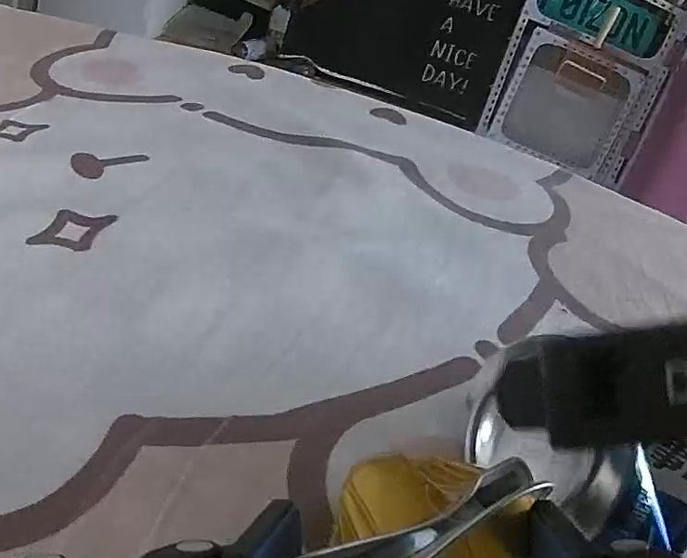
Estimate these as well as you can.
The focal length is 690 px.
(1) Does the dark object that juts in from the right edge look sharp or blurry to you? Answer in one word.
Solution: Blurry
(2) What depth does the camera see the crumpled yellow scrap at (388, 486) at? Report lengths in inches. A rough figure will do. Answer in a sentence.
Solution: Seen from the camera, the crumpled yellow scrap at (388, 486) lies at a depth of 6 inches.
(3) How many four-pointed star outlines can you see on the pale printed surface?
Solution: There are two four-pointed star outlines.
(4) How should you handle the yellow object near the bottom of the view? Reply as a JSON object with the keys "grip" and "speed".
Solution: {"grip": "gentle but secure", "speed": "slow"}
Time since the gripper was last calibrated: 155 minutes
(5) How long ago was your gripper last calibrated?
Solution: It was last calibrated 155 minutes ago.
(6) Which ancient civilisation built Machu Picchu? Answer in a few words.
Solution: The Inca civilisation
